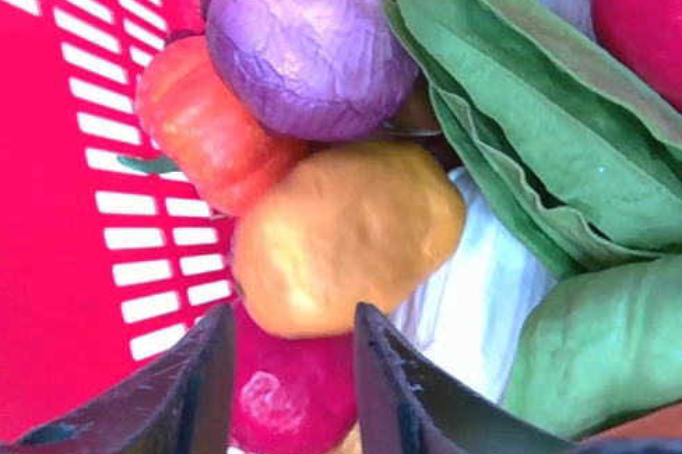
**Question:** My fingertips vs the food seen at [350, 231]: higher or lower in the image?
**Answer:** lower

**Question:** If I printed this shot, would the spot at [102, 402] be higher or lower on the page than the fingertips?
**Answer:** lower

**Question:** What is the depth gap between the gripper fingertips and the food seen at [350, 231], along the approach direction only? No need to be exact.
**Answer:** 4 centimetres

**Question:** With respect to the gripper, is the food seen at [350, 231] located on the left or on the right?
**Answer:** right

